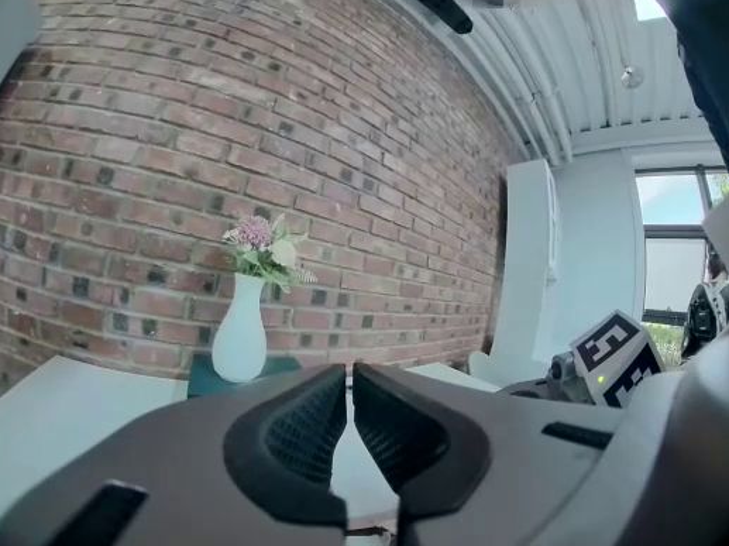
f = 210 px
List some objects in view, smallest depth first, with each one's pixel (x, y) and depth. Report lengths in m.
- dark green book: [203, 380]; 0.320 m
- flower bouquet: [260, 247]; 0.345 m
- white vase: [239, 350]; 0.353 m
- white cabinet: [528, 305]; 0.988 m

